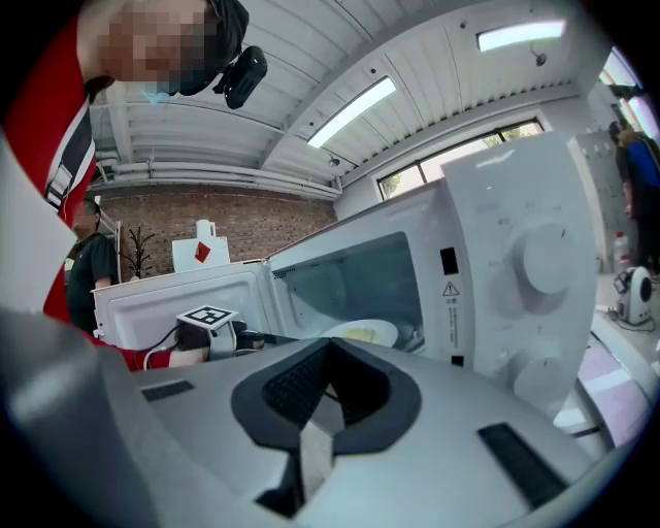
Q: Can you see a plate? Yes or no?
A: yes
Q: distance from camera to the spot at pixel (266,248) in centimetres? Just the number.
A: 228.1
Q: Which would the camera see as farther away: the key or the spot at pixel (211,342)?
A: not in this picture
